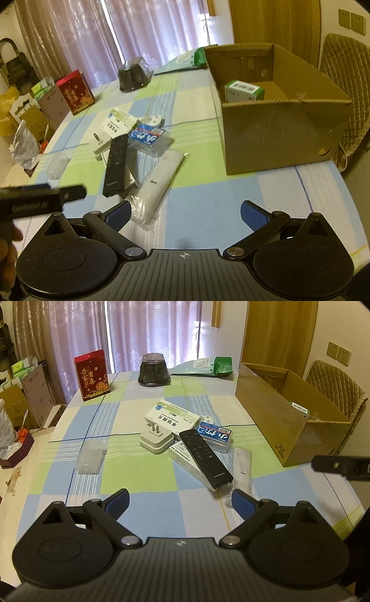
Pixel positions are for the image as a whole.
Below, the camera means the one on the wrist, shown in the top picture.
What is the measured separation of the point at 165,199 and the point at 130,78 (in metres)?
0.49

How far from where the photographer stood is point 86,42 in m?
1.13

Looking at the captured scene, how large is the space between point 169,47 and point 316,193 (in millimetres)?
1548

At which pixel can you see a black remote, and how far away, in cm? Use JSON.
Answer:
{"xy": [116, 162], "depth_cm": 28.8}

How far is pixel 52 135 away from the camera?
40.62 inches

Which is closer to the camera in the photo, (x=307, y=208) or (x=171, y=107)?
(x=307, y=208)

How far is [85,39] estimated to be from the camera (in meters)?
1.11

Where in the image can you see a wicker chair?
[347,69]

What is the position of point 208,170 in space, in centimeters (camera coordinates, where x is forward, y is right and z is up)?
(29.0, 4.2, -1.7)

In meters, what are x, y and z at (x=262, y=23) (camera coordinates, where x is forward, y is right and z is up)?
(0.516, 0.338, 0.596)

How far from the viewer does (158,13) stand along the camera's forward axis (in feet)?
3.43

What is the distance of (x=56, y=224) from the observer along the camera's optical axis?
0.07 m

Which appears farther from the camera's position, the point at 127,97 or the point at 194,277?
the point at 127,97

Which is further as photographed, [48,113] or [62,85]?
[48,113]

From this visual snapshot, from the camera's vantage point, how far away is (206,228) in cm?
22.5

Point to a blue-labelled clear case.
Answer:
(148,137)

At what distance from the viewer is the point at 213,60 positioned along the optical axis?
0.42 meters

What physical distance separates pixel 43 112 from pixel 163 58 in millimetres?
1112

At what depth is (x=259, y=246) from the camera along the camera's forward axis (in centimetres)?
6.0

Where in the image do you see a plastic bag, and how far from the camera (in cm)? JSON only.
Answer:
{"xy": [159, 183], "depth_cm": 27.4}

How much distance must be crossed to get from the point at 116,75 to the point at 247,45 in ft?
4.71

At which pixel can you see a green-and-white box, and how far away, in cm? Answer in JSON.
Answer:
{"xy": [244, 90], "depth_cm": 22.2}

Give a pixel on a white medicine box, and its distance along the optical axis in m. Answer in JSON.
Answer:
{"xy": [118, 123], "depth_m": 0.391}
